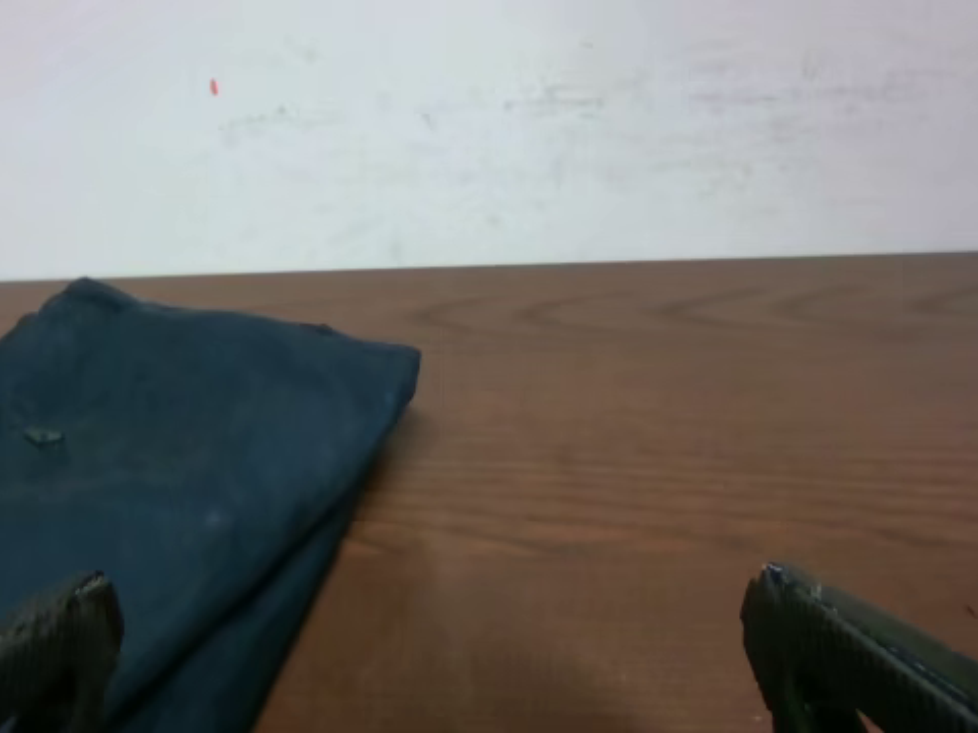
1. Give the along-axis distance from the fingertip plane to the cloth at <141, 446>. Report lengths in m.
0.180 metres.
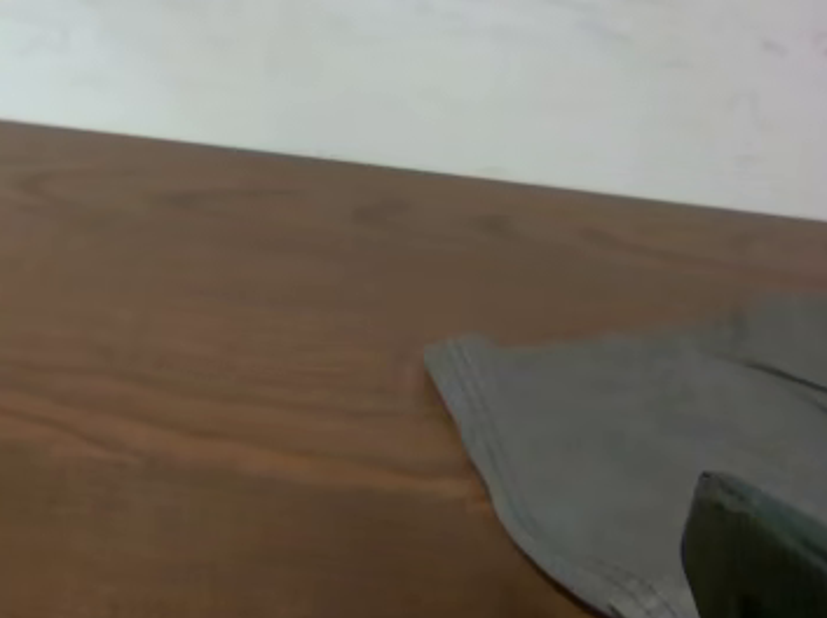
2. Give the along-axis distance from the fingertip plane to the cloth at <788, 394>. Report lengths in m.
0.240 metres.
